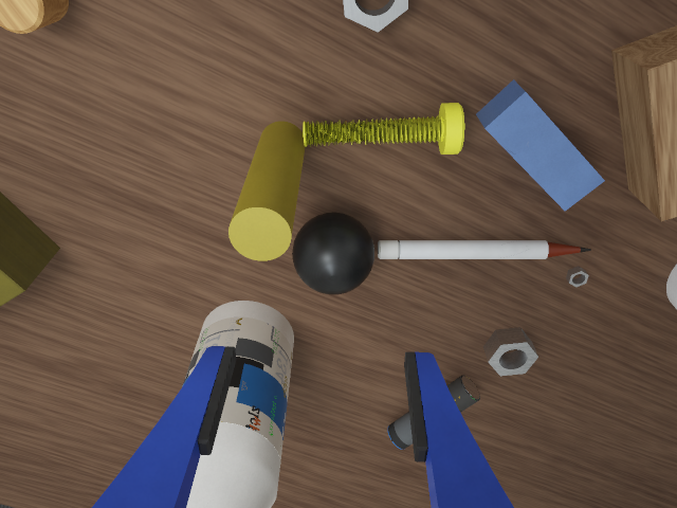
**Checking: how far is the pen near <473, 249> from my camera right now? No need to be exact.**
28 cm.

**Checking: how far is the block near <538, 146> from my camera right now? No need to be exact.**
24 cm.

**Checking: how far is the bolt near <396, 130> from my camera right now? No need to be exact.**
24 cm.

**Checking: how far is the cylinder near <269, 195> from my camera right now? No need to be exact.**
19 cm.

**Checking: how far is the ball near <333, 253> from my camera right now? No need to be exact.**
25 cm.

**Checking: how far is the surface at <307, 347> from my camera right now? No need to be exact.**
33 cm.

